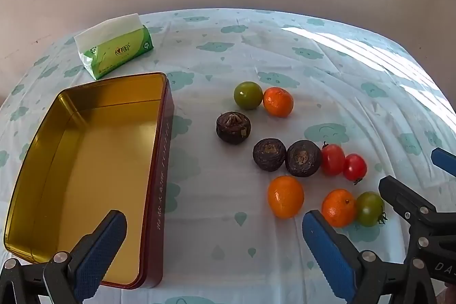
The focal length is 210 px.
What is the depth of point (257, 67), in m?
0.325
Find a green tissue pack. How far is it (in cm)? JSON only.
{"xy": [116, 41], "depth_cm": 31.3}
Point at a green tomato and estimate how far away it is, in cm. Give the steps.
Location: (248, 93)
Edge pixels: (233, 95), (262, 95)
Size in the image = 262 - 233 = 29 px
Real size ≈ 3.6 cm
Depth = focal length * real size / size in the image = 210 * 3.6 / 29 = 26.1 cm
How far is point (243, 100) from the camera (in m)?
0.253
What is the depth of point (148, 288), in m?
0.151
